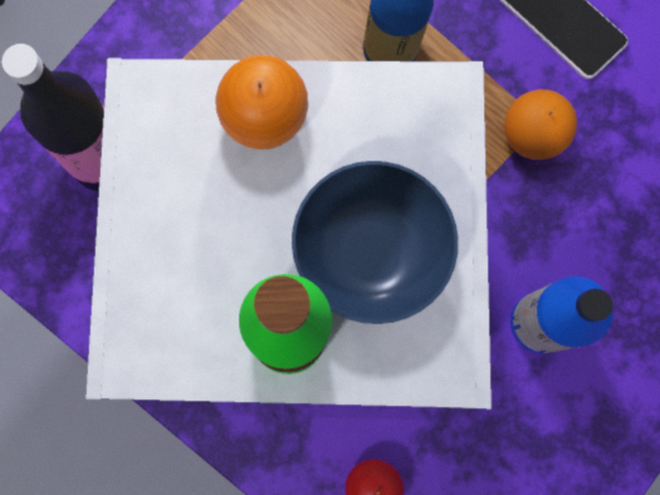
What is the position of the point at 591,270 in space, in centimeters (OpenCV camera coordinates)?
(29.8, 2.7, 98.6)

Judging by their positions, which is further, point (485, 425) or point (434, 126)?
point (485, 425)

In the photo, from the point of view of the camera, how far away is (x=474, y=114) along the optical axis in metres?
0.713

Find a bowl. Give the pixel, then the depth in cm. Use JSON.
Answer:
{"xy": [375, 241], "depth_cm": 68.7}

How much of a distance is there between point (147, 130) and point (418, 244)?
0.245 meters

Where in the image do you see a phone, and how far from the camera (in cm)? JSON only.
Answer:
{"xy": [563, 19], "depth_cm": 103.3}

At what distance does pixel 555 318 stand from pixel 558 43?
373mm

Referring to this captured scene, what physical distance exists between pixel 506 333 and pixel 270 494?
32.0 cm

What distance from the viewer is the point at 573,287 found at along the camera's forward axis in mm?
832

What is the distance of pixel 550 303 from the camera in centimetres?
84.0

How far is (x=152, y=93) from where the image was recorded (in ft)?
2.323

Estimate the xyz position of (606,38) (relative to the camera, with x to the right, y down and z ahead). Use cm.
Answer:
(33.0, -25.0, 103.0)

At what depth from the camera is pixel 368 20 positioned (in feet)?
3.085

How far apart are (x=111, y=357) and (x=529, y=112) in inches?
21.24

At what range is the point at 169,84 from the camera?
0.710m

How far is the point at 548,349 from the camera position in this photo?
36.03 inches

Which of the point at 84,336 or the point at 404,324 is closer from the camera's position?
the point at 404,324

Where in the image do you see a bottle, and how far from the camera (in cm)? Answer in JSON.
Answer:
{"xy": [284, 317], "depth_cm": 44.7}

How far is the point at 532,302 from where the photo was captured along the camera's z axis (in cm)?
89.0
